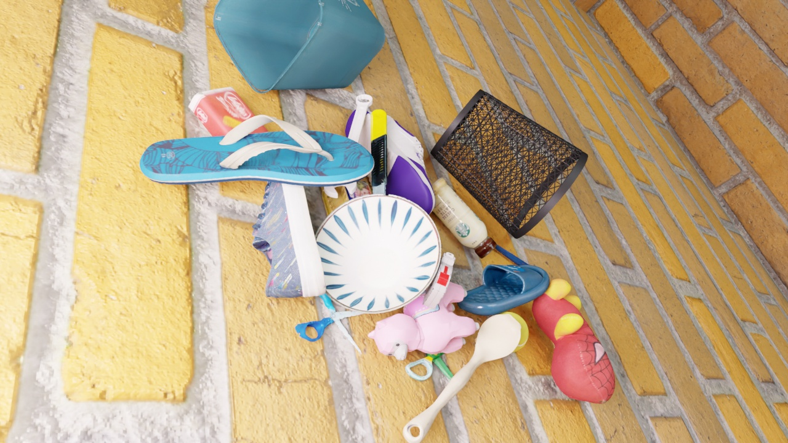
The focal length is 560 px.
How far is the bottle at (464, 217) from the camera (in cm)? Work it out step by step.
Edges: (432, 184), (492, 250)
True size across the line of sight ≈ 16.4 cm
Size in the image = sqrt((492 - 432)^2 + (250 - 184)^2) = 89 px
Depth = focal length * true size / size in the image = 560 * 16.4 / 89 = 103.2 cm
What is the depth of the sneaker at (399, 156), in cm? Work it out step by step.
Edges: (368, 111), (418, 205)
True size across the line of sight ≈ 18.8 cm
Size in the image = sqrt((418 - 368)^2 + (205 - 111)^2) = 106 px
Depth = focal length * true size / size in the image = 560 * 18.8 / 106 = 99.3 cm
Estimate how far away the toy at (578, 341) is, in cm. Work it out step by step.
Edges: (550, 281), (609, 399)
True size across the line of sight ≈ 22.8 cm
Size in the image = sqrt((609 - 550)^2 + (399 - 281)^2) = 132 px
Depth = focal length * true size / size in the image = 560 * 22.8 / 132 = 96.7 cm
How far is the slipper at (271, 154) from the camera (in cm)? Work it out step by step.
Edges: (141, 155), (373, 158)
True size across the line of sight ≈ 29.8 cm
Size in the image = sqrt((373 - 141)^2 + (158 - 155)^2) = 232 px
Depth = focal length * true size / size in the image = 560 * 29.8 / 232 = 71.9 cm
